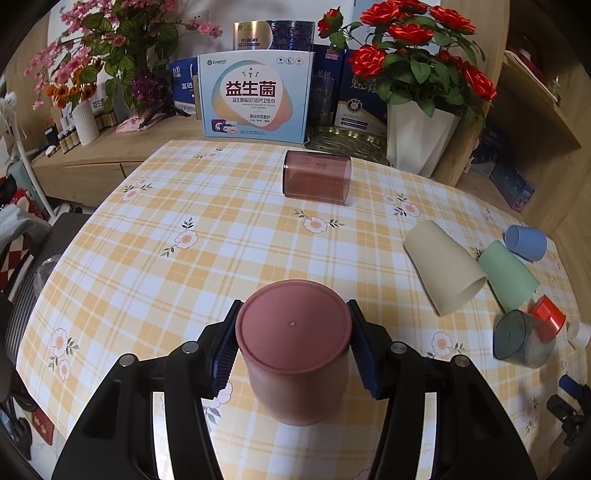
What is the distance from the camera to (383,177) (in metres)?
0.401

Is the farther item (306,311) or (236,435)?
(236,435)

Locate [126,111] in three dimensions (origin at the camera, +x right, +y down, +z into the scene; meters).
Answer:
(-0.754, -0.604, 0.678)

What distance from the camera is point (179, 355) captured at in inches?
2.70

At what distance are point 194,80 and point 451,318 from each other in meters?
0.830

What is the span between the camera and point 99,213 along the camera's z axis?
11.08 inches

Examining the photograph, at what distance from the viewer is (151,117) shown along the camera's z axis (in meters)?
0.614

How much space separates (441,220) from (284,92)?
419 mm

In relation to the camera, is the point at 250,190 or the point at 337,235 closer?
the point at 337,235

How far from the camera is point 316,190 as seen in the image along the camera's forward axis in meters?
0.308

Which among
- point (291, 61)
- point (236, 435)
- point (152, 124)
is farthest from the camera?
point (152, 124)

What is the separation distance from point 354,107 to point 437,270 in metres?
0.572

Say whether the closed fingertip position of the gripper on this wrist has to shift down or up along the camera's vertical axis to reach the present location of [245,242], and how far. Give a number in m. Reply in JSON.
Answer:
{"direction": "up", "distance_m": 0.038}

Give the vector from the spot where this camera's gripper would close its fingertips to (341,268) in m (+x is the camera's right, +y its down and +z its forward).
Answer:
(0.055, -0.008, 0.124)

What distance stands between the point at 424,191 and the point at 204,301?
425 millimetres

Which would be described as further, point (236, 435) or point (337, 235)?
point (337, 235)

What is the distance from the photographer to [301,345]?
0.292 feet

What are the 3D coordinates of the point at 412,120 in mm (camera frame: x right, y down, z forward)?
(235, -247, 357)

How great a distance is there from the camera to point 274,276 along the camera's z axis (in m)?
0.241

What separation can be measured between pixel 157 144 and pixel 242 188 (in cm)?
41.5

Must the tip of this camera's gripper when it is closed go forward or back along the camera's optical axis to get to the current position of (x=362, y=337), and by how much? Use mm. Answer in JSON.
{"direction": "back", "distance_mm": 45}

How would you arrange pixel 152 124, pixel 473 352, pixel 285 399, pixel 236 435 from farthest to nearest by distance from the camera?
pixel 152 124 > pixel 473 352 > pixel 236 435 > pixel 285 399

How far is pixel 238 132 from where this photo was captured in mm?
516

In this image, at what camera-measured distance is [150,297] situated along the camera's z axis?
0.677 ft

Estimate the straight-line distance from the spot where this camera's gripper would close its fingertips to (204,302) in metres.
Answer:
0.124

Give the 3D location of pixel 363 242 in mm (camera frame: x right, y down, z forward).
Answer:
(90, -4, 285)

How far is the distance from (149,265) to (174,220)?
3.07 inches
